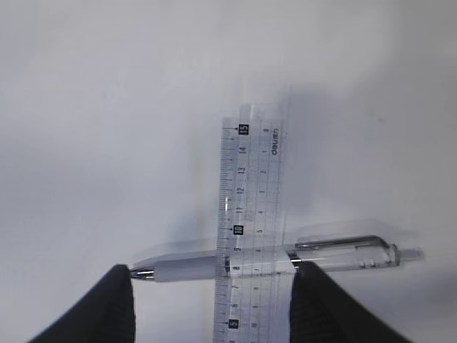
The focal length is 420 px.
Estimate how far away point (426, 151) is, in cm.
21.1
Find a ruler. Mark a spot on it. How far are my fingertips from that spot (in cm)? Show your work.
Where the fingertips would meet: at (209, 274), depth ≈ 12.1 cm
Ruler: at (252, 137), depth ≈ 20.1 cm
Forward = object depth − fingertip depth = 20.1 − 12.1 = 8.0 cm
Right of the fingertips ≈ 2.0 cm
Down from the fingertips ≈ -4.9 cm
Total distance = √(forward² + right² + down²) = √(8.0² + 2.0² + (-4.9)²) = 9.6 cm
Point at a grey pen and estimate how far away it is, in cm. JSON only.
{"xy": [367, 250], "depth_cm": 20.8}
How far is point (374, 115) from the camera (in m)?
0.213
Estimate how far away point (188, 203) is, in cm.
22.5
